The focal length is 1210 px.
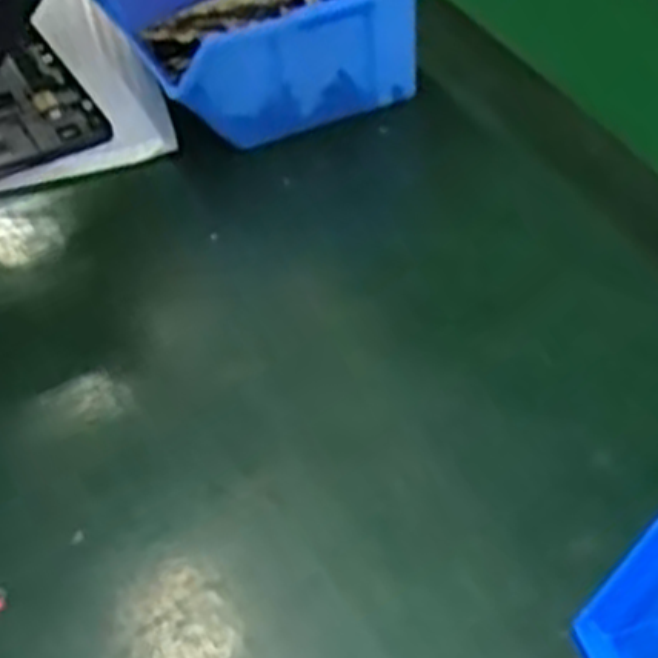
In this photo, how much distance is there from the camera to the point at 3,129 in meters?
0.61

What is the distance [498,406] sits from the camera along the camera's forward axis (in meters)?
0.45

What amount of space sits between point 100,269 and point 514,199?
0.616 ft

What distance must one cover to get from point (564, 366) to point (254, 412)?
0.12 meters

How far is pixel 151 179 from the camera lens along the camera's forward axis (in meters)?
0.57

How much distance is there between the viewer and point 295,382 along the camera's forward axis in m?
0.47

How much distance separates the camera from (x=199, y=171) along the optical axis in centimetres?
57.0

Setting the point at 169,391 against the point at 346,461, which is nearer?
the point at 346,461

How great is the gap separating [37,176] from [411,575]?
28.2 cm

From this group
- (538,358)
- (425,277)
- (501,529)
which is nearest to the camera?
(501,529)

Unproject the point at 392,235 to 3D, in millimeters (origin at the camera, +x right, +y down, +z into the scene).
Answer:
(29, -42, 554)

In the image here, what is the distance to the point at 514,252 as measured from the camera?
1.704 ft

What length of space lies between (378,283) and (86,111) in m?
0.17

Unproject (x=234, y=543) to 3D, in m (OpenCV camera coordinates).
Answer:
(-0.032, 0.072, 0.406)

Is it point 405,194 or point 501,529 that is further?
point 405,194

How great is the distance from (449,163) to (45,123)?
0.20m

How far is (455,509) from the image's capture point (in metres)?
0.41

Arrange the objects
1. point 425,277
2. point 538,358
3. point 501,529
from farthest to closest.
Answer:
point 425,277
point 538,358
point 501,529

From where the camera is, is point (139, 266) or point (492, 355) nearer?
point (492, 355)

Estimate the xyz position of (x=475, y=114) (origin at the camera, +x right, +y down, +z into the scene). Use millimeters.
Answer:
(72, -105, 596)

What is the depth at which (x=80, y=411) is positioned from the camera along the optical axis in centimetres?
47.5

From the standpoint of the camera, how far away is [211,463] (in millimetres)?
433

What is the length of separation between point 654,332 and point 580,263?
0.05 m
